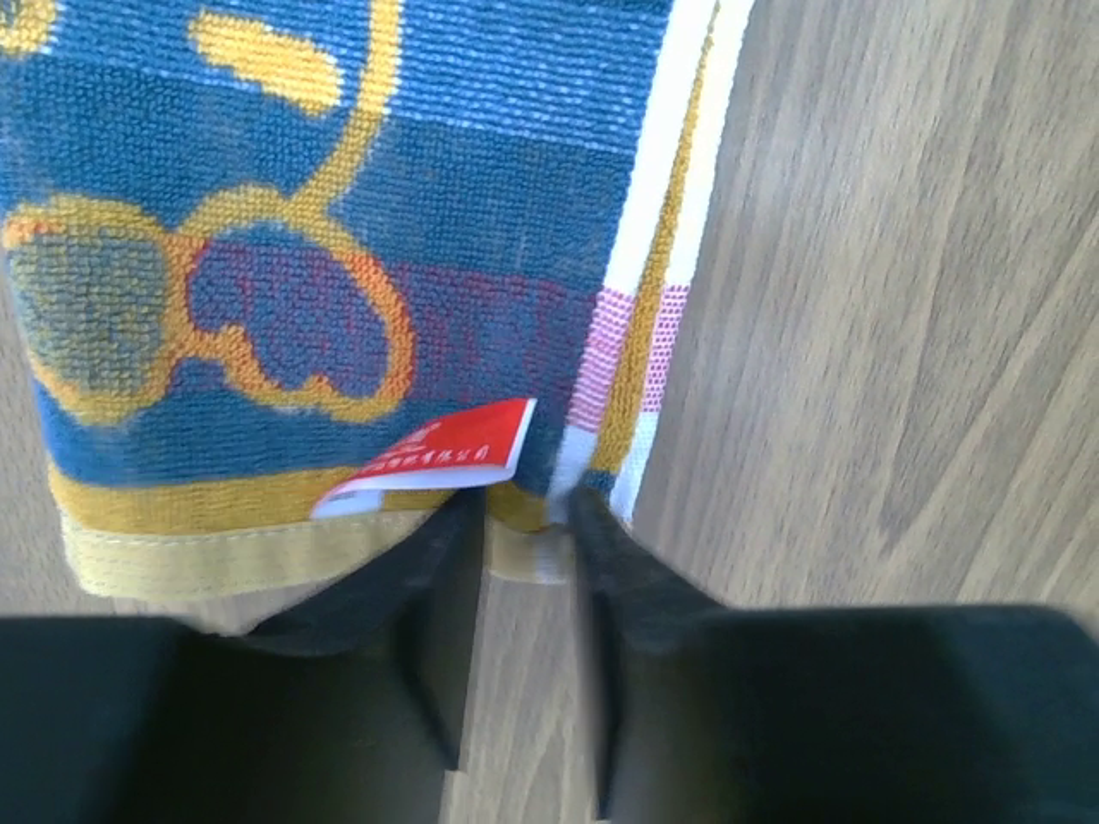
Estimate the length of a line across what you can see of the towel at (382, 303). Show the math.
Real size ≈ 12.3 cm
Edges: (12, 303), (684, 303)
Size in the image = 684 − 12 = 672 px
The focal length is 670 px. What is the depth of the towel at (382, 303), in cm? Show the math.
Distance from the camera = focal length × real size ÷ size in the image = 670 × 12.3 ÷ 672 = 12.3 cm
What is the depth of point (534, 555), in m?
0.156
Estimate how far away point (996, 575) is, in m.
0.169
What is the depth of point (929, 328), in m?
0.140
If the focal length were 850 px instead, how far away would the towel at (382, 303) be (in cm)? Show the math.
Distance from the camera = focal length × real size ÷ size in the image = 850 × 12.3 ÷ 672 = 15.6 cm
